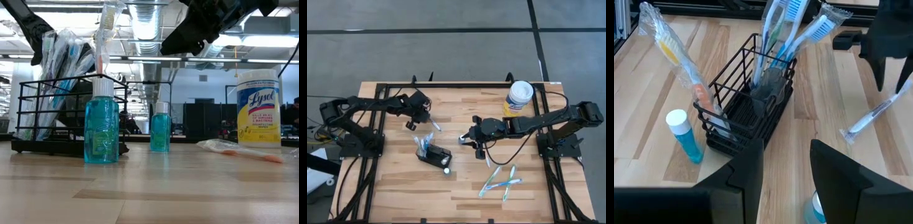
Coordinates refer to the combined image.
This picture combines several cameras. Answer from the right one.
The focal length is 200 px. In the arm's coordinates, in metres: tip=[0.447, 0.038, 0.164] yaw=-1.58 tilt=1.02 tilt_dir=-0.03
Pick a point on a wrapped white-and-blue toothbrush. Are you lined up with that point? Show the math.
Wrapped white-and-blue toothbrush: at (877, 115)
Where the gripper would land if lowered straight down: (771, 214)
Error right in the picture ~ 0.181 m
Error up in the picture ~ 0.152 m
Picture right, in the arm's axes = (cos(yaw), sin(yaw)) = (cos(-1.58), sin(-1.58)) = (-0.009, -1.000)
Picture up, in the arm's axes = (-sin(yaw), cos(yaw)) = (1.000, -0.009)
Move = error right * picture right + error up * picture up = 0.181 * (-0.009, -1.000) + 0.152 * (1.000, -0.009) = (0.150, -0.182) m
New position = tip + move = (0.447, 0.038) + (0.150, -0.182) = (0.597, -0.144) m
Distance to move = sqrt(0.150**2 + (-0.182)**2) = 0.236 m
Lined up (within 0.02 m)? 0.236 >= 0.02, so no
